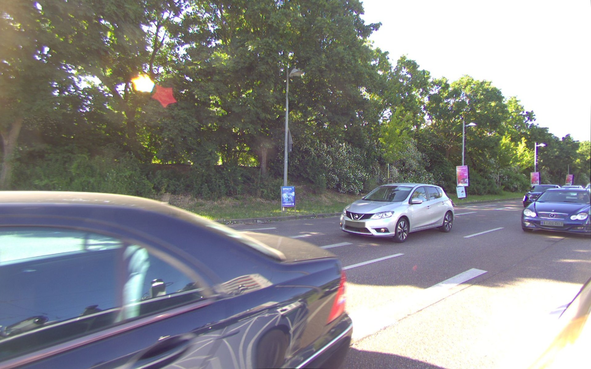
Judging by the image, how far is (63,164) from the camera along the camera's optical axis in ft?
43.7

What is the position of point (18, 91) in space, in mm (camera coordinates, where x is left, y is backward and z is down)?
(8398, -9388, -2662)

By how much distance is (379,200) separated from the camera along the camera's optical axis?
850cm

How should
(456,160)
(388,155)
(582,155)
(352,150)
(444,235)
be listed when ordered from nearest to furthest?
(444,235) → (388,155) → (352,150) → (456,160) → (582,155)

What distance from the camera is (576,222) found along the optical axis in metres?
8.62

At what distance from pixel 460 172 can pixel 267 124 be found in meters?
17.7

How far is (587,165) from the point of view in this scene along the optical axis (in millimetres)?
58146

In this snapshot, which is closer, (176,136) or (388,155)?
(176,136)

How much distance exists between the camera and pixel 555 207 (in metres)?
9.09

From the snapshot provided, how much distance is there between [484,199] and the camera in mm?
25356

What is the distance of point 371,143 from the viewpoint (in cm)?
2618

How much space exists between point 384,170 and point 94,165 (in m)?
20.2

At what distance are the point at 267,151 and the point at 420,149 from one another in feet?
64.4

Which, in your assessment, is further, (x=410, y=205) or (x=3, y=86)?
(x=3, y=86)

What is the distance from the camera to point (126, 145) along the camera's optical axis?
50.9ft

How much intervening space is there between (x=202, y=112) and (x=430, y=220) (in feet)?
32.0

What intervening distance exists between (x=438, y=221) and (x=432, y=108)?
72.6 feet

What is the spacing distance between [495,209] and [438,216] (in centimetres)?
1082

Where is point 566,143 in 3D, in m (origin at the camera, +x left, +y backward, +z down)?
(-42.27, -47.03, -5.63)

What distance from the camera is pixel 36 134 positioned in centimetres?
1467

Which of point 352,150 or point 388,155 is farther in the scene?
point 352,150

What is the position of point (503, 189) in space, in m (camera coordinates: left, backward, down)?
(-23.00, -33.13, 0.87)

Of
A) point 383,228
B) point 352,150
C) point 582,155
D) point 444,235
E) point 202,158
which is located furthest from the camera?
point 582,155
